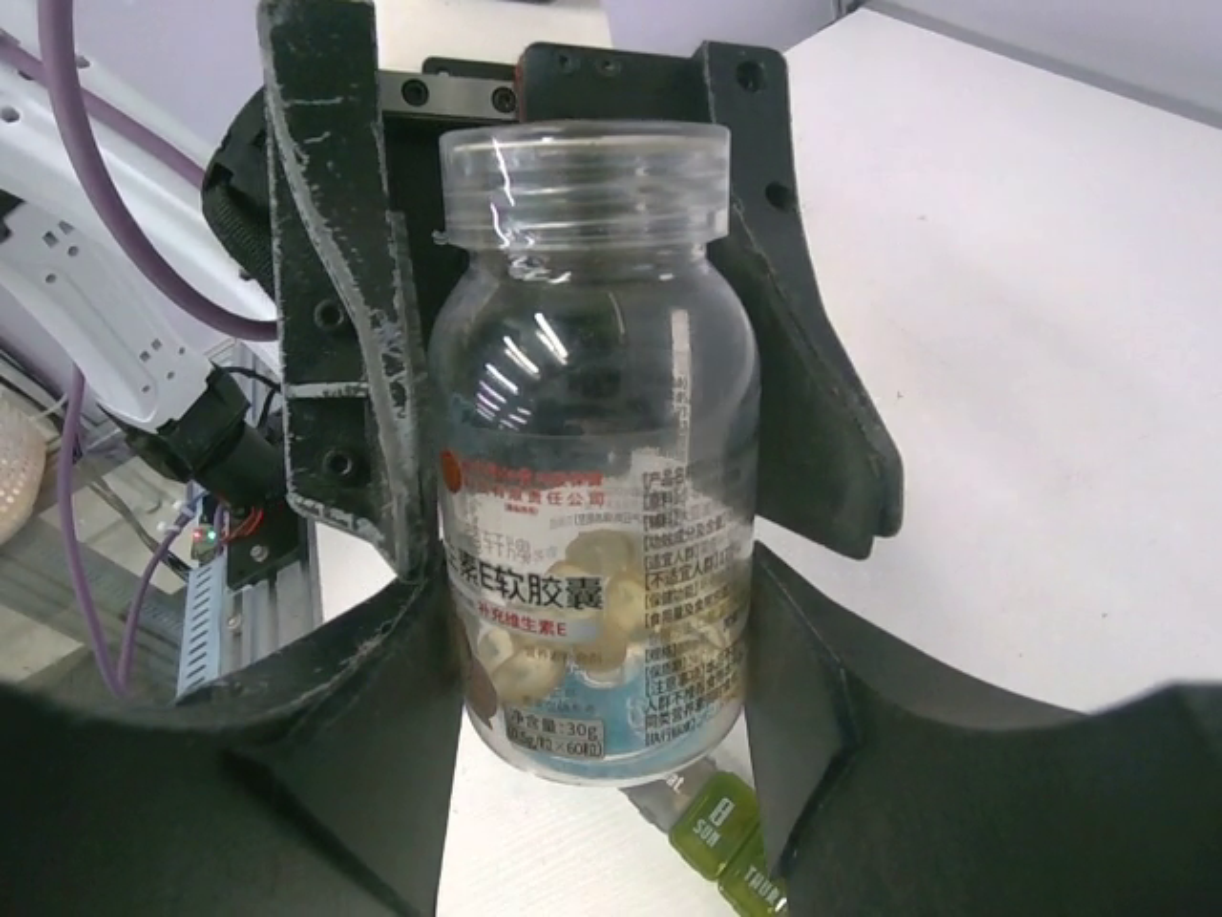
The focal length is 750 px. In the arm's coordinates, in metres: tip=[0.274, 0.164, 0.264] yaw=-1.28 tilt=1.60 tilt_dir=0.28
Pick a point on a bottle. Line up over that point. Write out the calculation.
Bottle: pixel (596, 363)
Where the gripper would land: (606, 551)
Gap right in the picture: about 0.021 m
Gap up in the picture: about -0.013 m, after correcting for the viewing angle (in raw pixels, the point is above the landing spot)
Picture right, in the arm's axes = (cos(yaw), sin(yaw)) = (cos(-1.28), sin(-1.28)) = (0.287, -0.958)
Picture up, in the arm's axes = (-sin(yaw), cos(yaw)) = (0.958, 0.287)
Move = gap right * picture right + gap up * picture up = 0.021 * (0.287, -0.958) + (-0.013) * (0.958, 0.287) = (-0.006, -0.024) m
Goal = tip + move = (0.274, 0.164) + (-0.006, -0.024) = (0.268, 0.140) m
Length of the move = sqrt((-0.006)^2 + (-0.024)^2) = 0.025 m
Lined up before the move (within 0.02 m)? 0.025 >= 0.02, so no
